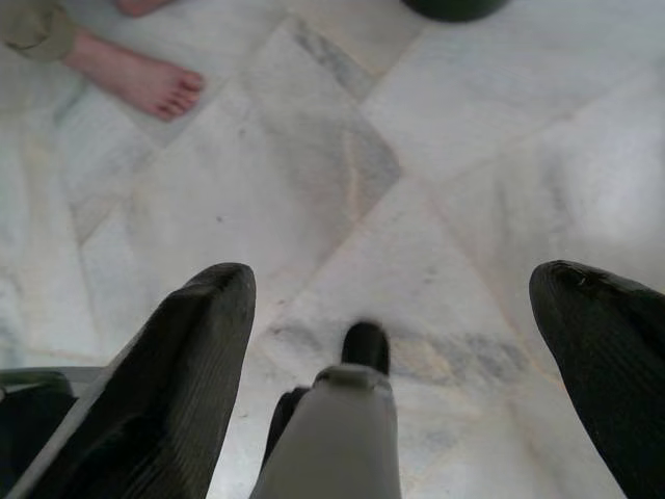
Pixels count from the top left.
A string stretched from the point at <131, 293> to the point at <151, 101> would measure 320 mm.
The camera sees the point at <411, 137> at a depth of 653 mm.
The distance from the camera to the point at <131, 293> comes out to 691 mm.
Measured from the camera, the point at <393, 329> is 634 mm away.
